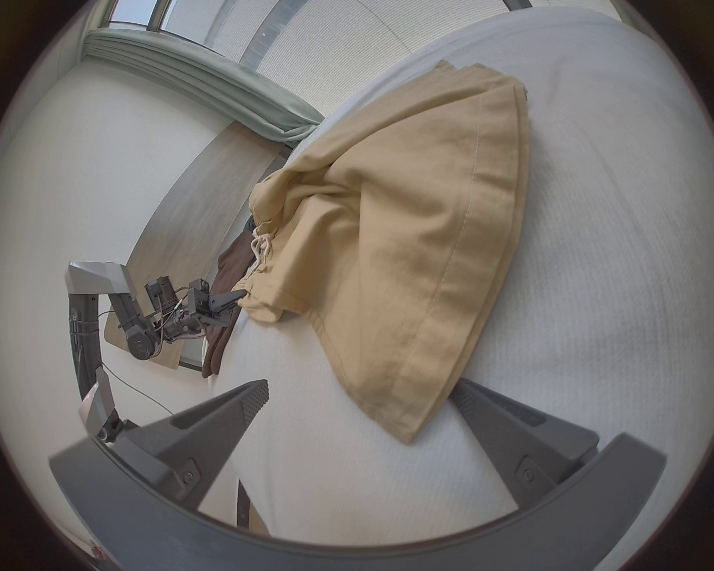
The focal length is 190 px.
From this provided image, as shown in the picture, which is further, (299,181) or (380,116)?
(299,181)

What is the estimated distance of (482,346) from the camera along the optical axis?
0.069 meters

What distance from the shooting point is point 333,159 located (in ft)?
0.533

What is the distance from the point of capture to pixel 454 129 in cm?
7.7

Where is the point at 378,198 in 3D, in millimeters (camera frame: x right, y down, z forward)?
(12, -50, 104)

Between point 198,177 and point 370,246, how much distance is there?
121.7 centimetres

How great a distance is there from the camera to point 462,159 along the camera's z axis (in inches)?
2.88

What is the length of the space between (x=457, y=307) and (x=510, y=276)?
0.094 feet

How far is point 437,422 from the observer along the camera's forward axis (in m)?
0.068

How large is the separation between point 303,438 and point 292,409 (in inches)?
1.13

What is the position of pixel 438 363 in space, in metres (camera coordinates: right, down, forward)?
(0.033, 0.032, 0.072)

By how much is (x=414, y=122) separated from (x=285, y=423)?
245 millimetres

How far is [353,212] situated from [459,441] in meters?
0.173

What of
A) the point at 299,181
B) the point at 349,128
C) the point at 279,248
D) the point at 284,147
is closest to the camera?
the point at 349,128

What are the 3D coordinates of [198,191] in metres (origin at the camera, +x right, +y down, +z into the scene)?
(-0.825, -0.489, 0.761)

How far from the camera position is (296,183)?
8.39 inches

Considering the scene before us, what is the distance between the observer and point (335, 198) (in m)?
0.178

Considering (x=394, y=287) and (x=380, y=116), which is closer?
(x=394, y=287)

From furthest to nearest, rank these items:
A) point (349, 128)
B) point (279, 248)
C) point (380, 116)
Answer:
point (279, 248), point (349, 128), point (380, 116)

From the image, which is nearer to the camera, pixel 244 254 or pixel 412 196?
pixel 412 196

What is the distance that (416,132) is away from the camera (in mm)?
92

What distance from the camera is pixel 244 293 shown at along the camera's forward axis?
1.017ft

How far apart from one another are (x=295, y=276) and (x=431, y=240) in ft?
0.367
